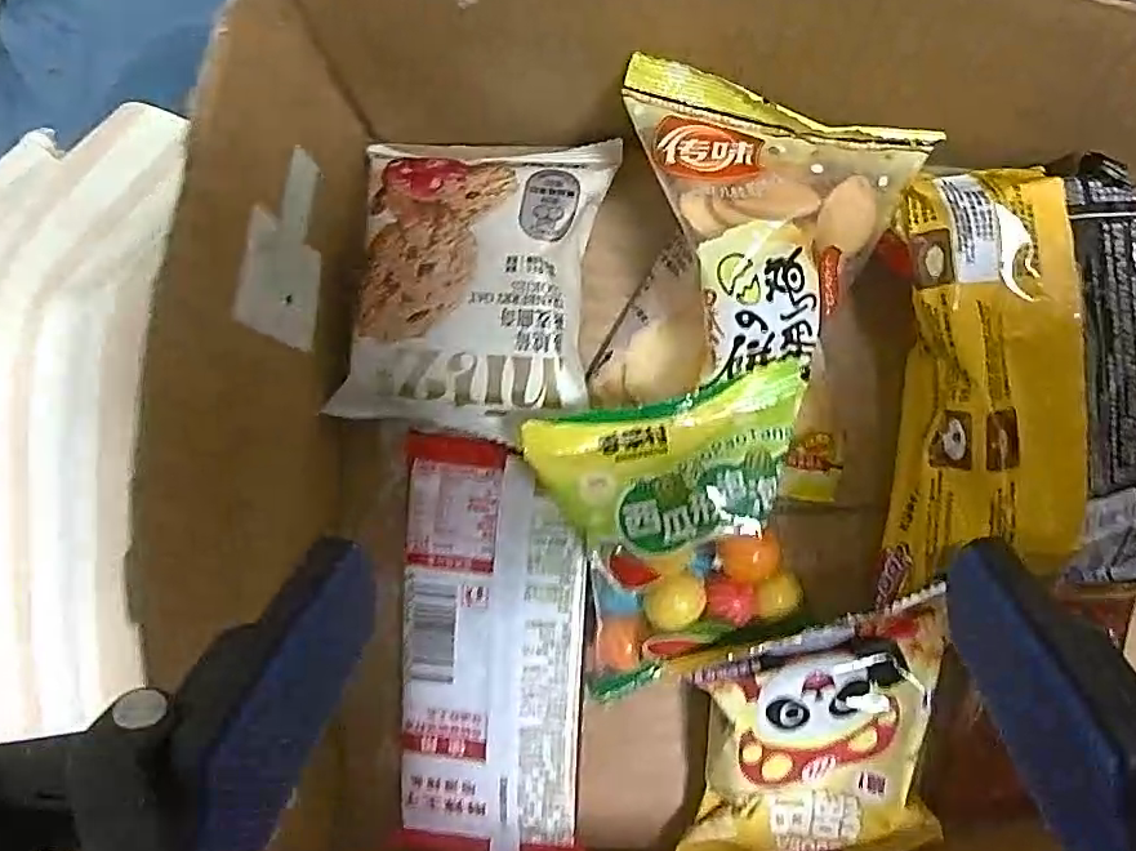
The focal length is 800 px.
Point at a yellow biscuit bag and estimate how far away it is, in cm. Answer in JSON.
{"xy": [769, 209], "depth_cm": 20.4}
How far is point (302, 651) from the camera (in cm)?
8.2
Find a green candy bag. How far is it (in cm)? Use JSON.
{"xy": [678, 518], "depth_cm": 20.4}
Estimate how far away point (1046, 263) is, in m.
0.21
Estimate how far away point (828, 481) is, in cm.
23.6
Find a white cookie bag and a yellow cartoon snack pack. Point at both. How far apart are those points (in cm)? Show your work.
White cookie bag: pixel (479, 280), depth: about 21.9 cm
Yellow cartoon snack pack: pixel (814, 751), depth: about 19.9 cm
Gap in the image plane: about 16.4 cm
Depth gap = 21.9 - 19.9 = 2.0 cm
Distance = sqrt(gap in the image plane^2 + depth gap^2) = sqrt(16.4^2 + 2.0^2) = 16.5 cm
